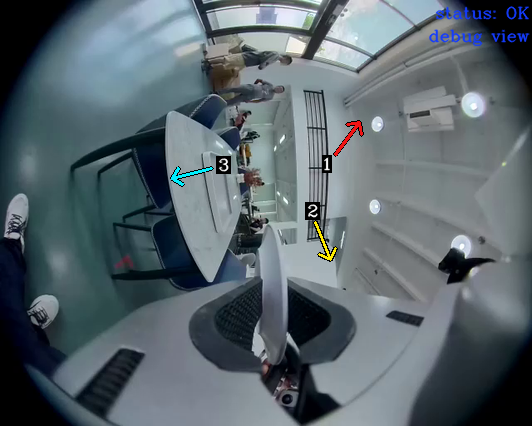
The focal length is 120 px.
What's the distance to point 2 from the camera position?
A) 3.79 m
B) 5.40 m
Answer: A
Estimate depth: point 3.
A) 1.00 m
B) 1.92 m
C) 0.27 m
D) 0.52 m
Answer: C
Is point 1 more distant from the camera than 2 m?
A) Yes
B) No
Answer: A
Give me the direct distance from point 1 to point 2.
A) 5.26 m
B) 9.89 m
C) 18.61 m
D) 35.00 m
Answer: A
